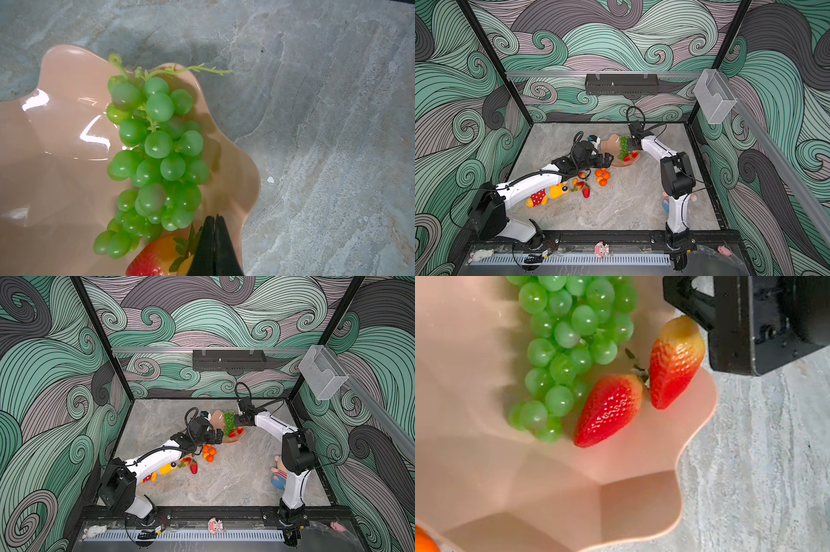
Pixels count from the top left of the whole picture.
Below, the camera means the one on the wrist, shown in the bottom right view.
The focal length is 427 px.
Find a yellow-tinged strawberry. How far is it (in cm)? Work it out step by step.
Location: (675, 359)
Edge pixels: (651, 399), (695, 322)
Size in the image = √((695 − 651)² + (399 − 322)²) = 89 px
Real size ≈ 5.5 cm
Depth = focal length × real size / size in the image = 427 × 5.5 / 89 = 26.4 cm
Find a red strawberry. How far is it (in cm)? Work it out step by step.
Location: (608, 408)
Edge pixels: (595, 444), (626, 374)
Size in the image = √((626 − 595)² + (444 − 374)²) = 77 px
Real size ≈ 4.8 cm
Depth = focal length × real size / size in the image = 427 × 4.8 / 77 = 26.6 cm
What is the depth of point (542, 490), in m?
0.269
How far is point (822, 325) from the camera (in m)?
0.181
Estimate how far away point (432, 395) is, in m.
0.267
